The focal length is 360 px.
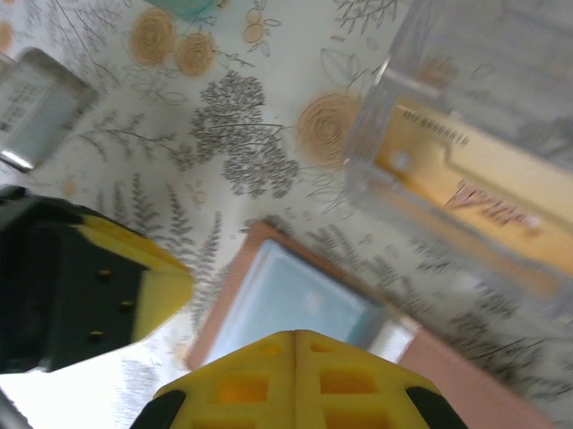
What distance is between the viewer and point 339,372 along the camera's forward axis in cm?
7.1

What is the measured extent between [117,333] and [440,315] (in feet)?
0.483

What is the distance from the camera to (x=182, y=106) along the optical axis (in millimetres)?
229

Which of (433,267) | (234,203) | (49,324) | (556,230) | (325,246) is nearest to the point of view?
(556,230)

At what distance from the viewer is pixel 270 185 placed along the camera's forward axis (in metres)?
0.203

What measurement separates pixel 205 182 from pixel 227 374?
165 mm

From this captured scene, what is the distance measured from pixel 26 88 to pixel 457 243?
0.605 feet

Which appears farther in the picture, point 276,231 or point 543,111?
point 276,231

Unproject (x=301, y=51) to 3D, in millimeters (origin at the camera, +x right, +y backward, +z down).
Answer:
(8, -195, -90)

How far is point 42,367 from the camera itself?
5.79 inches

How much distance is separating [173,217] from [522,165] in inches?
7.56

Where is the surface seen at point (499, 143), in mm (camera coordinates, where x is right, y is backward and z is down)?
(70, -115, -23)

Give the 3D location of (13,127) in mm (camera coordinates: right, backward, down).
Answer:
(-98, -128, -31)

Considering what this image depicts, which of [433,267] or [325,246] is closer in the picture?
[433,267]

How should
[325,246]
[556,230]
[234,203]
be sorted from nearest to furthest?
[556,230] → [325,246] → [234,203]

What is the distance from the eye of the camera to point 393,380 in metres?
0.065

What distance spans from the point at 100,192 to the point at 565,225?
0.271m

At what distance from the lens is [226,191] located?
0.215 m

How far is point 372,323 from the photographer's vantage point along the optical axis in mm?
169

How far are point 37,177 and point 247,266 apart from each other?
0.213 m

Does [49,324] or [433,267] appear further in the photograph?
[433,267]

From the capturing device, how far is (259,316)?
18.9cm

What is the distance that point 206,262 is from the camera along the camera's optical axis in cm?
22.1
